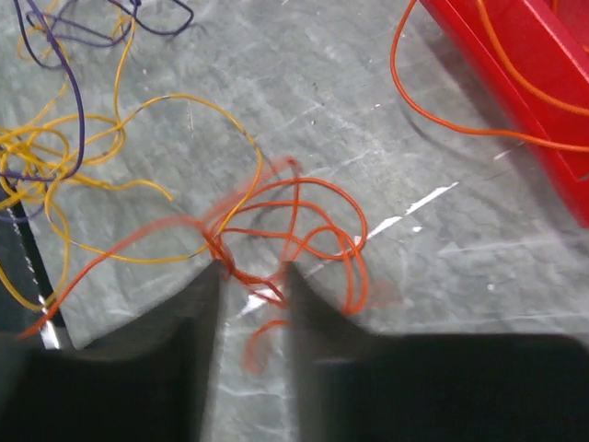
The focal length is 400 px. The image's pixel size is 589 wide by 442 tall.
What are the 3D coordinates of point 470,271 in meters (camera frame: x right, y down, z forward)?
(0.071, 0.020, 0.168)

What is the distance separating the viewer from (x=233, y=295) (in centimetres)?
19.6

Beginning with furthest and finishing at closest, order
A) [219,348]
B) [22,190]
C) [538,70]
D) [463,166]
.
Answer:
[22,190] → [219,348] → [463,166] → [538,70]

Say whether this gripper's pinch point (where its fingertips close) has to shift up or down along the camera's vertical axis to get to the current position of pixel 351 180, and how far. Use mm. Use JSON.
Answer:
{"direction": "up", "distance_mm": 36}

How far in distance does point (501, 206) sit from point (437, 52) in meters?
0.073

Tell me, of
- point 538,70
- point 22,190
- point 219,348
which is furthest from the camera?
point 22,190

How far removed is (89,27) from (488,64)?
233 mm

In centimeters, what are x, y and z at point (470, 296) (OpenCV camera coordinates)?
(7.1, 3.0, 16.7)

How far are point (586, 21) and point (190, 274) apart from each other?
20.3 centimetres

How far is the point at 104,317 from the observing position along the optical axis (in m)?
0.217

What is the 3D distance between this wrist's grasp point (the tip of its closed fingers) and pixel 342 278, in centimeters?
5.1

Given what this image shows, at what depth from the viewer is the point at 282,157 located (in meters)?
0.196

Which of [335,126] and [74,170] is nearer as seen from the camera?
[335,126]

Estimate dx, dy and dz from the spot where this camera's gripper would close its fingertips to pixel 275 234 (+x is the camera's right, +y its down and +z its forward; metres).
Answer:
(0.007, -0.012, 0.045)

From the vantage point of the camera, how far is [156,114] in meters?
0.221

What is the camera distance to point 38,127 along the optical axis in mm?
246

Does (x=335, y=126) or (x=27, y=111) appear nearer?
(x=335, y=126)

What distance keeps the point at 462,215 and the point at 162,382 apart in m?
0.144

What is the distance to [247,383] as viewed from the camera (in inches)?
7.45

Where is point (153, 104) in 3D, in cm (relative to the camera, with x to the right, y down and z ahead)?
(-8.1, -6.7, 22.3)

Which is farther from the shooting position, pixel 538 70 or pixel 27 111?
pixel 27 111

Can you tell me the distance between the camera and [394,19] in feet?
0.616

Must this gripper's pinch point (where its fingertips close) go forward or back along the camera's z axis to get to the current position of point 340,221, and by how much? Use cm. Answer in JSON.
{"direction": "forward", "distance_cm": 3.6}

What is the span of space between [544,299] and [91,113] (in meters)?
0.252

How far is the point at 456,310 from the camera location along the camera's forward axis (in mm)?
167

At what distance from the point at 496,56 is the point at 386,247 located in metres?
0.083

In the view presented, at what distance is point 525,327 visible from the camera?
160 mm
